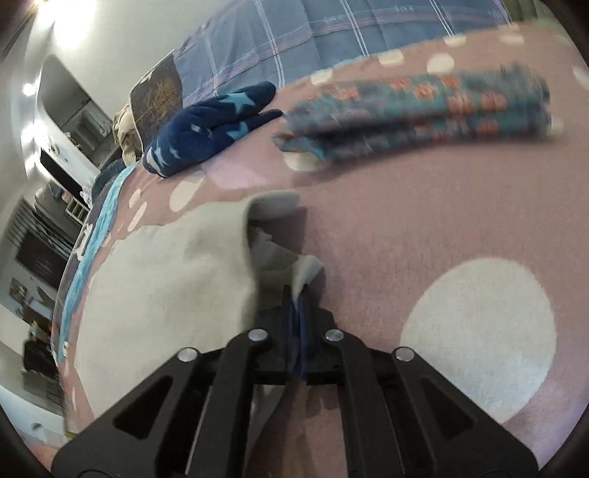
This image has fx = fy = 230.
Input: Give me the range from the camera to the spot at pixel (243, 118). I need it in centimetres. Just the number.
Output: 33.0
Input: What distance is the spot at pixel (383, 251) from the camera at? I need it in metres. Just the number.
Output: 0.103
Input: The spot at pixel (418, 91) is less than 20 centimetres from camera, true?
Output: Yep.
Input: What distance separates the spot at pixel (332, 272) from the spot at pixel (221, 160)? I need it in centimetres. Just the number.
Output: 24.9
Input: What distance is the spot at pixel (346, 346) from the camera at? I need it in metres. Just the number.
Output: 0.071
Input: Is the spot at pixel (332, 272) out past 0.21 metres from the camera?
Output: Nope.
